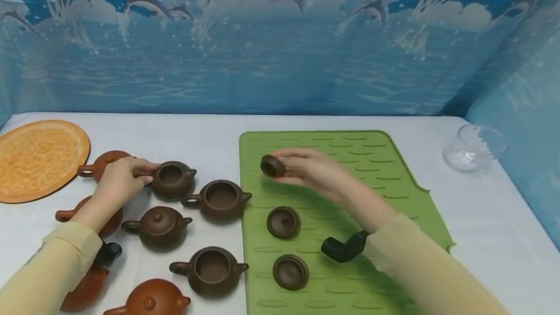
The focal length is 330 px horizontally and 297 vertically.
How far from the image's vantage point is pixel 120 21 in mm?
485

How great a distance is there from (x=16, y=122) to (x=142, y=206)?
38.5 centimetres

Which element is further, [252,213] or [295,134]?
[295,134]

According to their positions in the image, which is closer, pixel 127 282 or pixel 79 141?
pixel 127 282

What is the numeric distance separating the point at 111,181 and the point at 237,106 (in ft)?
1.199

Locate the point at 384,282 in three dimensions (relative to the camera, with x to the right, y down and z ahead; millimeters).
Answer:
(144, 196, 537)

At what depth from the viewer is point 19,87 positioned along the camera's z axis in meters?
0.591

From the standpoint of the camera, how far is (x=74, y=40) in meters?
0.513

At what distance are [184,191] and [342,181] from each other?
258 mm

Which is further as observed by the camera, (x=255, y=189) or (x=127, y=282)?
(x=255, y=189)

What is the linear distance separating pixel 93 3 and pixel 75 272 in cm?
43.9

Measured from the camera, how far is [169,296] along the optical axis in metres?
0.439

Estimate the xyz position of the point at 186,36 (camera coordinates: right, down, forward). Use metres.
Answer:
(-0.156, -0.228, 0.524)

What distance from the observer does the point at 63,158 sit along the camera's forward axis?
589mm

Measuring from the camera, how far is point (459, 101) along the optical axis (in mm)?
818

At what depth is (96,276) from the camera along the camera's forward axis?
17.38 inches

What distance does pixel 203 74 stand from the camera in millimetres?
622

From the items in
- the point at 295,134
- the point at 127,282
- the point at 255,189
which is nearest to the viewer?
the point at 127,282

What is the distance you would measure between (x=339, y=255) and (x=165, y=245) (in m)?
0.253

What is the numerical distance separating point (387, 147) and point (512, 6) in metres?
0.311

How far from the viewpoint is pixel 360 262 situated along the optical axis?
0.547 meters

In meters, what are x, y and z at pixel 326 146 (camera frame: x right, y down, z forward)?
(0.089, -0.025, 0.676)

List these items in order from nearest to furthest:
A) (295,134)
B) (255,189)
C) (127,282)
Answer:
(127,282) < (255,189) < (295,134)
